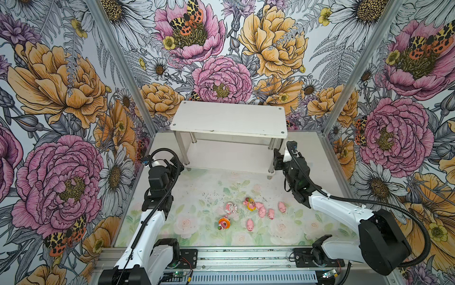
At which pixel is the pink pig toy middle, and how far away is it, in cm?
(271, 212), 87.7 cm
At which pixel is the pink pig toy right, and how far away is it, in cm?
(281, 206), 88.3 cm
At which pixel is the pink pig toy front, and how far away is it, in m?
(250, 225), 0.823 m
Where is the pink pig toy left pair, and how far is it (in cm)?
(262, 211), 85.3 cm
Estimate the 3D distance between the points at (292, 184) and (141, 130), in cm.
92.8
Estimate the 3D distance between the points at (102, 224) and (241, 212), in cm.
61.1
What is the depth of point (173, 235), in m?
0.809
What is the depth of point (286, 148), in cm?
73.0
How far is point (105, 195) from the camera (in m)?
0.789
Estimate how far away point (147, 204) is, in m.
0.582
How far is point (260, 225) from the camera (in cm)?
84.4
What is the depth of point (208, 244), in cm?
79.0
